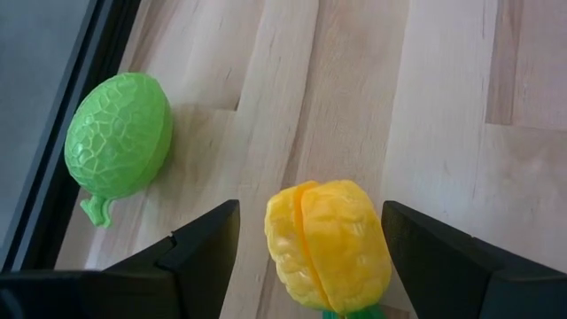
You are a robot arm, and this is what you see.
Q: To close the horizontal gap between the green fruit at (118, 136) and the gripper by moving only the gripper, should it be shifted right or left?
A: left
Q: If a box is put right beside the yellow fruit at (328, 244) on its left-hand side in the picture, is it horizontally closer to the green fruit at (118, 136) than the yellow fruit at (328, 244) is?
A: yes
